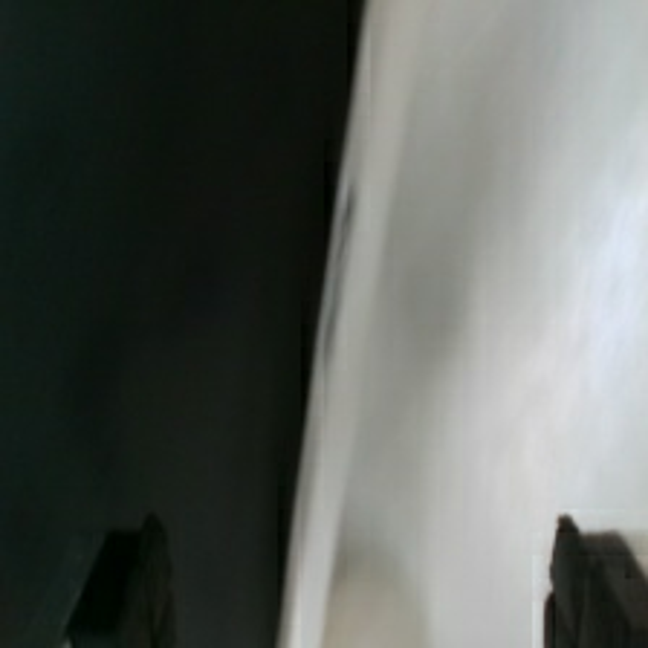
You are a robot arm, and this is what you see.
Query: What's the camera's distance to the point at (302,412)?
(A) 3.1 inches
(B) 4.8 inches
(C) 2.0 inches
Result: (B) 4.8 inches
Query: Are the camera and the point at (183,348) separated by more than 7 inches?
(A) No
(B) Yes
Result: (A) No
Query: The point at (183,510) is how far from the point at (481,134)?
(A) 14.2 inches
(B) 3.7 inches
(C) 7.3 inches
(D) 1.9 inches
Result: (B) 3.7 inches
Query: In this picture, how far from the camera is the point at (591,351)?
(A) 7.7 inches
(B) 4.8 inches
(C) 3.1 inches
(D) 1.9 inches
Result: (B) 4.8 inches
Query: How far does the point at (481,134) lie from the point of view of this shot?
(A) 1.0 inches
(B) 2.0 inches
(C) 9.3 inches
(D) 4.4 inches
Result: (D) 4.4 inches
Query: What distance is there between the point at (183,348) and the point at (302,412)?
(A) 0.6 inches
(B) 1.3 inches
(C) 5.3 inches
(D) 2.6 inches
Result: (B) 1.3 inches
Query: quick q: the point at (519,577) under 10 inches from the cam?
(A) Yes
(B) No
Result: (A) Yes
